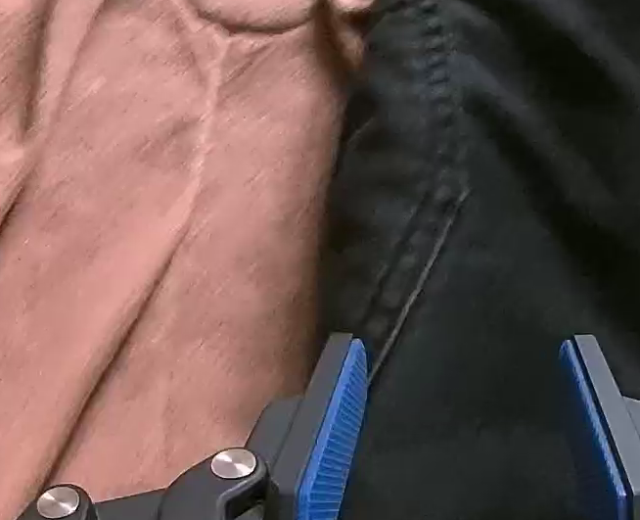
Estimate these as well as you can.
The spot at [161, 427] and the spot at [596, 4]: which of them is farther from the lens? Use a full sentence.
Checking the spot at [161, 427] against the spot at [596, 4], the farther from the camera turns out to be the spot at [596, 4].
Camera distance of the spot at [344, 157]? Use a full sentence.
The distance between the lens and the spot at [344, 157] is 16.3 cm.
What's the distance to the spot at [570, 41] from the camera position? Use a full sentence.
In this image, the depth of the spot at [570, 41] is roughly 16.9 cm.
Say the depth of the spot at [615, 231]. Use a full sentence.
The camera sees the spot at [615, 231] at a depth of 16.7 cm.
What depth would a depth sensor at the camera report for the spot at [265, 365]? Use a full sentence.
The distance between the camera and the spot at [265, 365] comes out to 17.1 cm.
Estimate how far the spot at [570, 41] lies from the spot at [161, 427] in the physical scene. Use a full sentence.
A string stretched from the spot at [161, 427] to the spot at [570, 41] would measure 16.6 cm.
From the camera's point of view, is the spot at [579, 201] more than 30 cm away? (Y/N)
N
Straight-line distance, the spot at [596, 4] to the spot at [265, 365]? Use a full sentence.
Measured in 3D, the distance from the spot at [596, 4] to the spot at [265, 365] is 16.0 cm.
